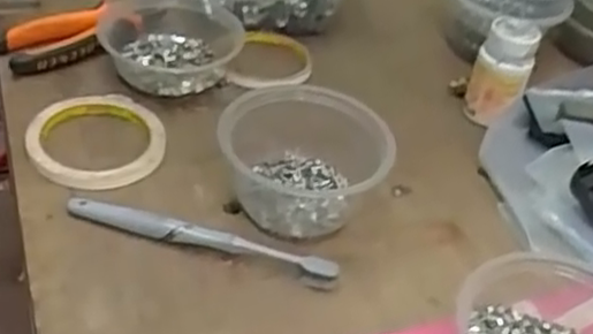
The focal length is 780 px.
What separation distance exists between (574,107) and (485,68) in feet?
0.29

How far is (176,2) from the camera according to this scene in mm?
665

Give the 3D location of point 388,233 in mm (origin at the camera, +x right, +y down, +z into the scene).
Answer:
(65, 46, 550)

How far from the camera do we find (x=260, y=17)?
2.289 feet

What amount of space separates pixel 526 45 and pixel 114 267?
35.6 centimetres

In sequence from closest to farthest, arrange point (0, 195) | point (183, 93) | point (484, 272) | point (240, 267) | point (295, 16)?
point (484, 272)
point (240, 267)
point (183, 93)
point (295, 16)
point (0, 195)

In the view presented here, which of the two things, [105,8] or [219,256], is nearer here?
[219,256]

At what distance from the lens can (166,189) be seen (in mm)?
564

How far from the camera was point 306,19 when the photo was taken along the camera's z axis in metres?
0.70

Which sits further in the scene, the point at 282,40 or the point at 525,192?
the point at 282,40

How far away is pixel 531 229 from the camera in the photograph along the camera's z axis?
0.56m

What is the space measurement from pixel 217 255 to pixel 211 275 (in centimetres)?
1.7

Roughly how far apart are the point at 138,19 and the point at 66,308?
0.29 metres

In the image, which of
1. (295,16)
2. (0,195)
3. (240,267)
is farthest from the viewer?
(0,195)

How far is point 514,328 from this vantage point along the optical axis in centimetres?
42.4

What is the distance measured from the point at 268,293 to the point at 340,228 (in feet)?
0.24

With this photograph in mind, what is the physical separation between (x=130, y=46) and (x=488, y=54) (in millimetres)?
291

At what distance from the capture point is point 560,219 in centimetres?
55.7

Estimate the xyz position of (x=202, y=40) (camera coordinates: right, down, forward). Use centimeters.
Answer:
(-8.0, -10.7, 66.5)

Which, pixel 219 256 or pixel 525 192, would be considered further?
pixel 525 192

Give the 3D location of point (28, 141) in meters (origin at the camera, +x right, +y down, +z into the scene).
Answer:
(-0.188, -0.018, 0.550)

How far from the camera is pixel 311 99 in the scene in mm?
556

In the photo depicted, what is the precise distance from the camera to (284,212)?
52.3 centimetres
